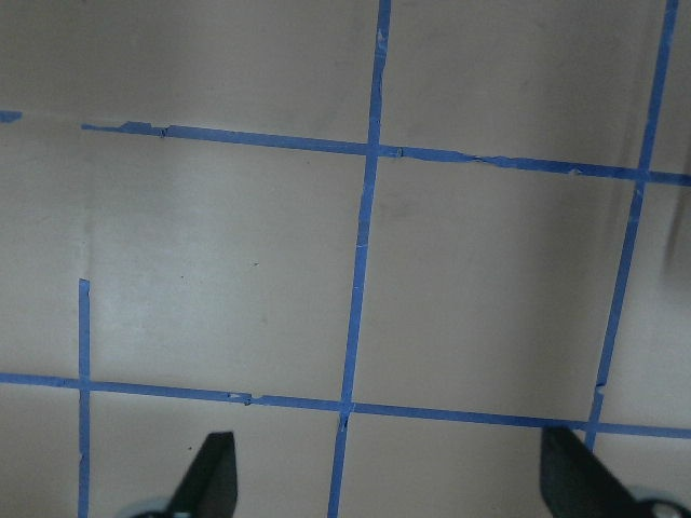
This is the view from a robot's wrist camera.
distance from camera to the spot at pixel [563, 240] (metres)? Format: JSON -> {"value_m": 0.447}
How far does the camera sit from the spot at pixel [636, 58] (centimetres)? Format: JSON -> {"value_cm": 42.0}
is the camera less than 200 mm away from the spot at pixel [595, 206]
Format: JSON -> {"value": false}
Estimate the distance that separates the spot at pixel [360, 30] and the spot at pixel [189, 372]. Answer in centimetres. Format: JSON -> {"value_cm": 34.0}
